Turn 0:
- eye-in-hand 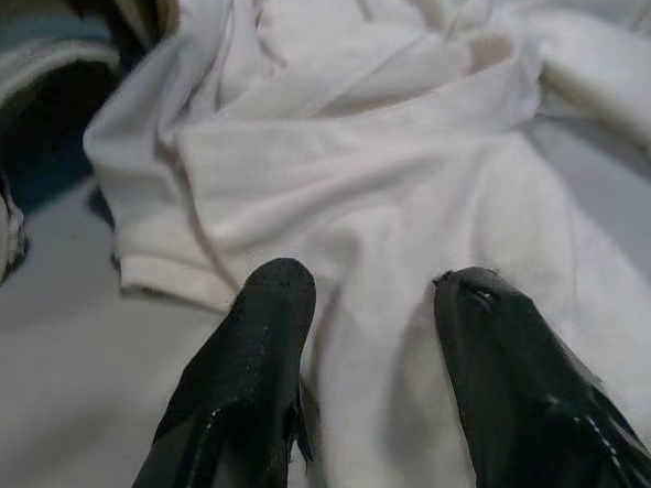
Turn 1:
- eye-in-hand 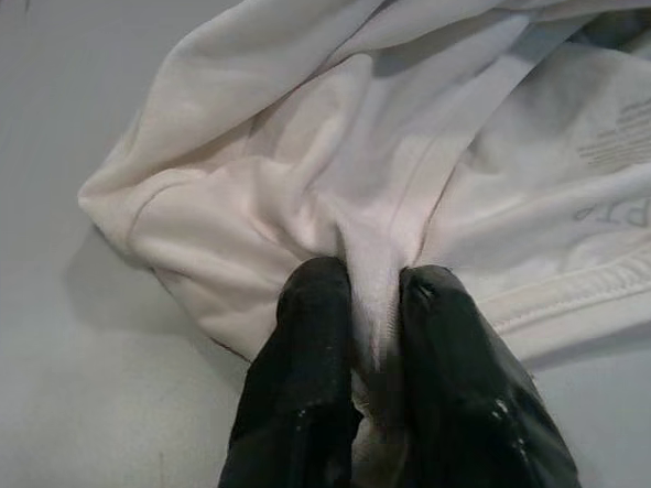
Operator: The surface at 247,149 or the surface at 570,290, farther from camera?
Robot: the surface at 247,149
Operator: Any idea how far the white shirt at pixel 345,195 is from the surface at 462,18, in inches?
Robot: 2.3 in
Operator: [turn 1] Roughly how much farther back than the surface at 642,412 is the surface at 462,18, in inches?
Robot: 1.0 in
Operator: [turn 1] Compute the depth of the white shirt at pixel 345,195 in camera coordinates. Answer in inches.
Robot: 4.6 in
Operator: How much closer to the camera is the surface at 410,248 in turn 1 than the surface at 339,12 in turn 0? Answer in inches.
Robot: 2.4 in
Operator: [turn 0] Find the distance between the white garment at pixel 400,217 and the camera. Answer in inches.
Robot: 4.8 in
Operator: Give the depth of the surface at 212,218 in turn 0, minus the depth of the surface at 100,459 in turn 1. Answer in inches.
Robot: 1.0 in
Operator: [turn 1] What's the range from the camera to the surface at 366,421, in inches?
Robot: 3.2 in
